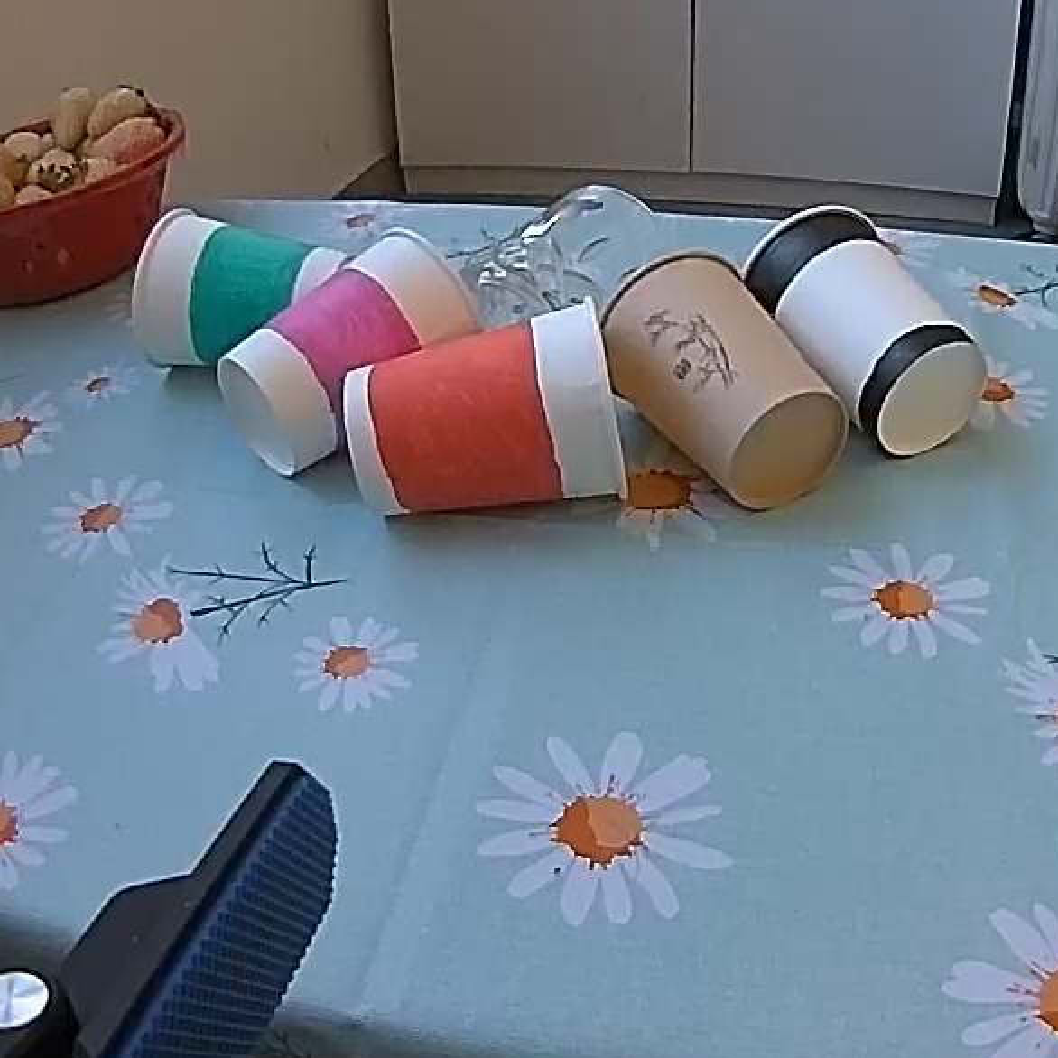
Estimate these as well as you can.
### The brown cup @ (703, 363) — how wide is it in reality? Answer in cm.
5.6 centimeters

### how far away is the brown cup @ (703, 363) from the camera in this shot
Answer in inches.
15.3 inches

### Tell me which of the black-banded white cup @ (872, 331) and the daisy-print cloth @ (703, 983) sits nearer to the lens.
The daisy-print cloth

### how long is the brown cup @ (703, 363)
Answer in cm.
10.3 centimeters

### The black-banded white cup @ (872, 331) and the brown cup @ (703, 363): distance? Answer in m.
0.069 meters

